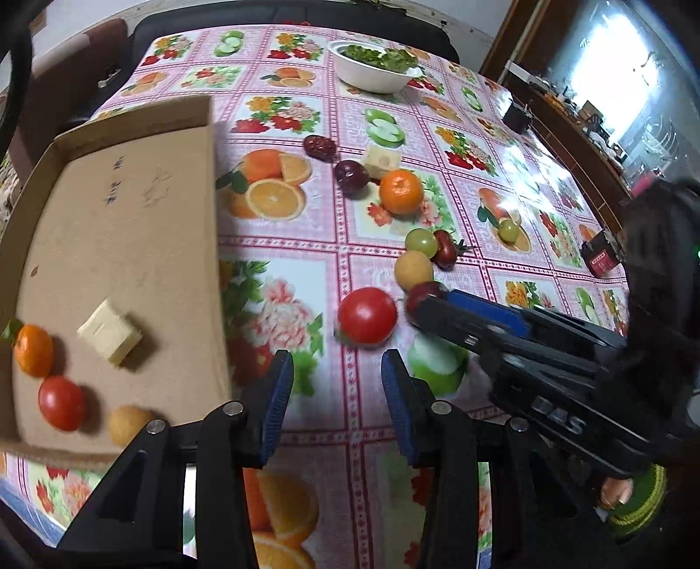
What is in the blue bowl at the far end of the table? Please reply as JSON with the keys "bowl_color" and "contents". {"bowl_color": "white, not blue", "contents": "green leaves"}
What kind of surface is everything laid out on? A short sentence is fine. The things are on a table covered with a shiny pink checked cloth printed with fruit and flowers.
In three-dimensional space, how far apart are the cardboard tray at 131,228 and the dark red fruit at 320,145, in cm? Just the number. 17
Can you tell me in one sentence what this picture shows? A black gripper hovers over a patterned table holding small round fruits, pale cubes, a bowl of greens and an open cardboard box with a few items inside.
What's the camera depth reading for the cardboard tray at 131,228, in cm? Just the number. 15
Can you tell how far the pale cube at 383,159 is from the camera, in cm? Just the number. 21
